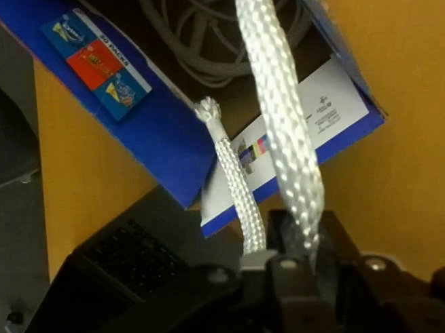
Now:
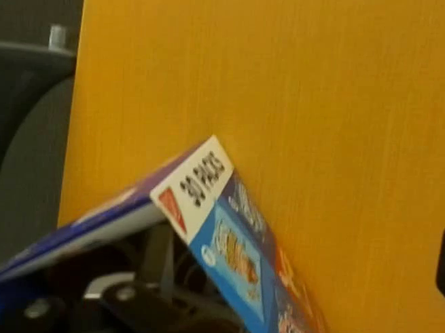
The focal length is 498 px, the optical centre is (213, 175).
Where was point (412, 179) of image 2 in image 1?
out of view
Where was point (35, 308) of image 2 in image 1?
on the gripper
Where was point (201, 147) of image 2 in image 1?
out of view
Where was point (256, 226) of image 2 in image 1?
out of view
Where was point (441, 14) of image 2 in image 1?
out of view
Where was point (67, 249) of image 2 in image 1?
out of view
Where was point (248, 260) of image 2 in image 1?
out of view
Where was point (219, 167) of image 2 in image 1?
out of view
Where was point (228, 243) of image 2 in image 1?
out of view
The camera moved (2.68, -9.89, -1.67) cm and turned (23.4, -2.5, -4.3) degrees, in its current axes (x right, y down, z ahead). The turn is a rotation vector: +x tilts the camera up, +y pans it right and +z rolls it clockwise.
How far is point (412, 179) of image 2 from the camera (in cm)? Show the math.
In image 1: out of view, so can't triangulate
Depth by eye ≈ 50.8 cm
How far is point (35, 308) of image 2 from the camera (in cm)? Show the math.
In image 1: it moves with the camera, so can't triangulate
Depth by eye ≈ 10.6 cm
